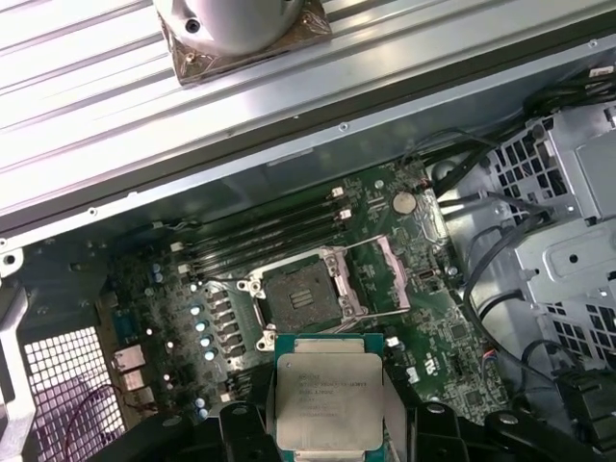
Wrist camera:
(1) i wonder if the chip located at (302, 298) is wider than 1 inch
(Y/N)
Solution: Y
(2) Please tell me the depth of the chip located at (302, 298) as seen from the camera. I need it in inches.
Solution: 13 inches
(3) Straight-line distance, the chip located at (302, 298) to the metal cover located at (328, 392), in inches?
Solution: 7 inches
